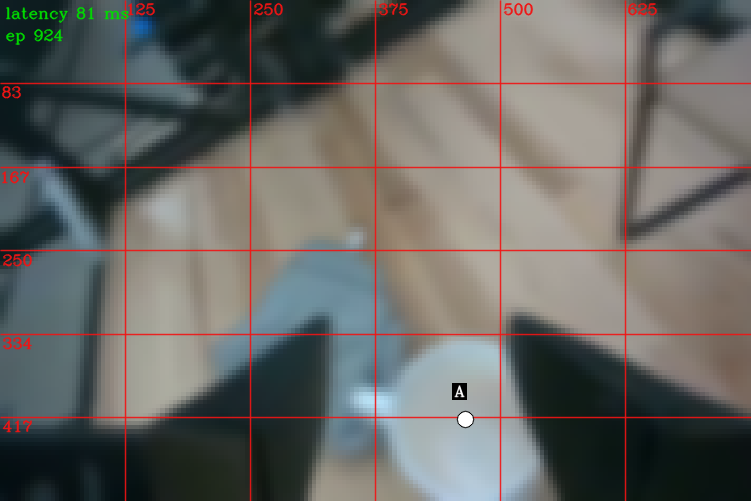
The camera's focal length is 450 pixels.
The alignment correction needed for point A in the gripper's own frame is 1.6 inches to the right and 4.9 inches down.
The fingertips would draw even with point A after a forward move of 4.5 inches.
